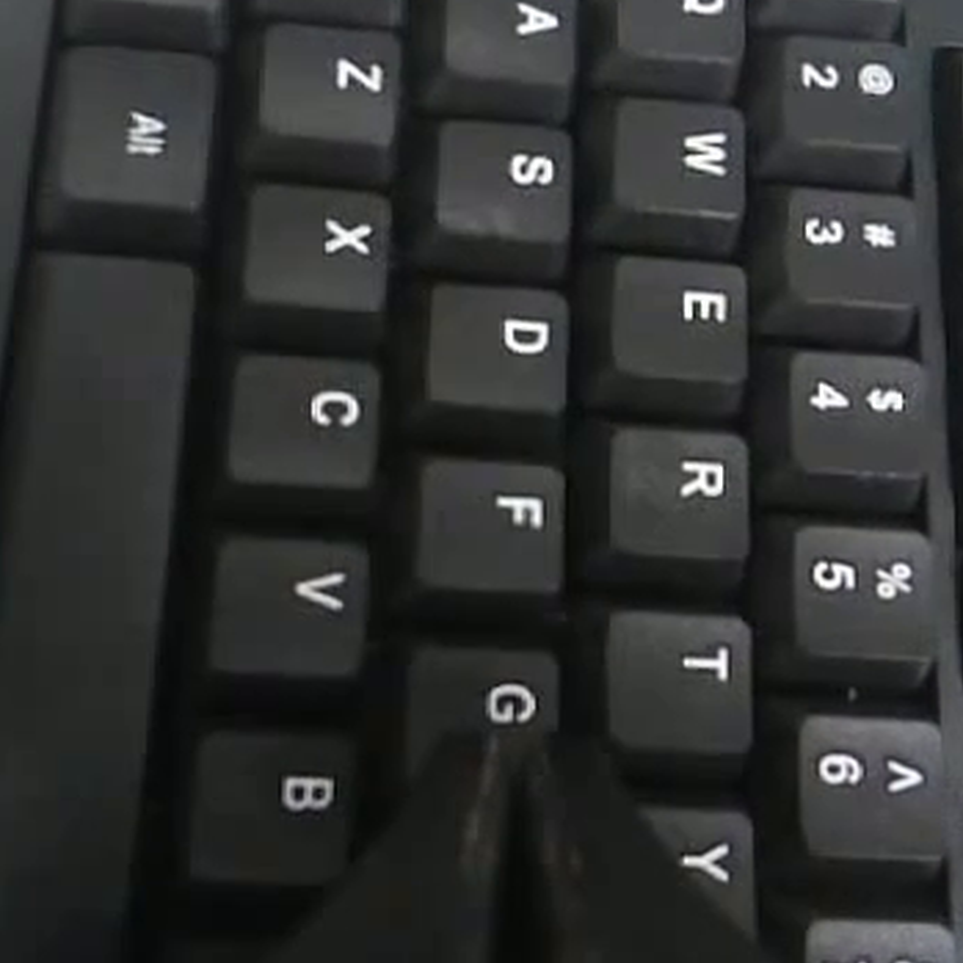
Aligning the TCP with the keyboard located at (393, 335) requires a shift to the left.
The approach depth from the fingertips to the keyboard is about 3.9 cm.
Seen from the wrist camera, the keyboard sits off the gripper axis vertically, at 4.2 cm up.
